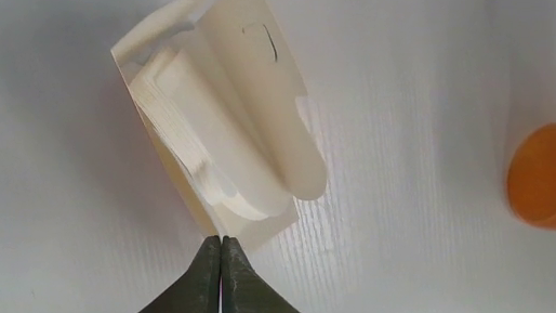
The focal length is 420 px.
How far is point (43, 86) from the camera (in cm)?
23.9
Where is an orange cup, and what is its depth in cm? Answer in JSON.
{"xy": [539, 169], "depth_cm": 32.7}
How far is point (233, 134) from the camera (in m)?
0.22
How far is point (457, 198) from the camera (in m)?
0.34
